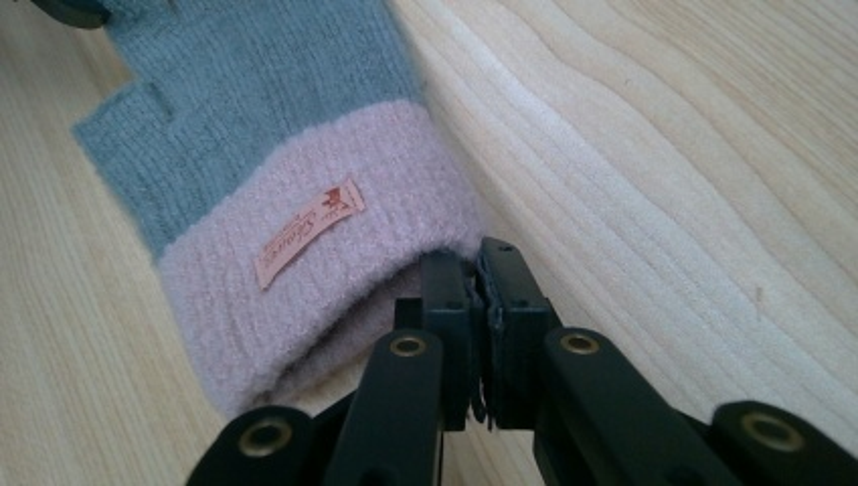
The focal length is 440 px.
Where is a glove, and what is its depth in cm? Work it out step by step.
Pixel: (266, 110)
Edges: (141, 229), (417, 89)
Apparent span = √((417 - 141)² + (229 - 89)²) = 309 px
Actual span ≈ 9.6 cm
Distance from the camera = focal length × actual span / apparent span = 440 × 9.6 / 309 = 13.7 cm
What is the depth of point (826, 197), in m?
0.128
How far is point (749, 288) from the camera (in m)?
0.124
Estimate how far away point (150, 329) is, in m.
0.143
